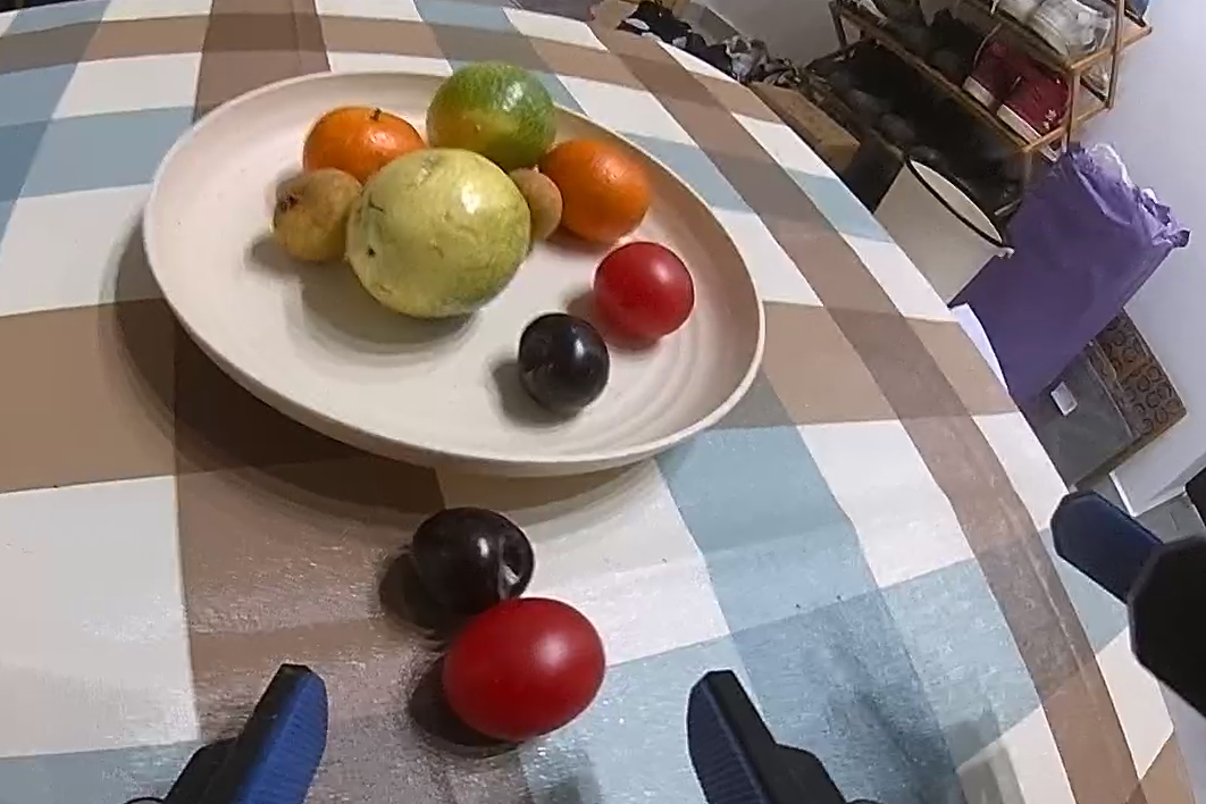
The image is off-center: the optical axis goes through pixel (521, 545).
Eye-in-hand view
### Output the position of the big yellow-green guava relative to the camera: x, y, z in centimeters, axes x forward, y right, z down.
[19.1, -2.0, -7.6]

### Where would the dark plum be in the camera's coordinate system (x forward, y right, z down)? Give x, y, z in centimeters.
[20.8, 1.7, -4.1]

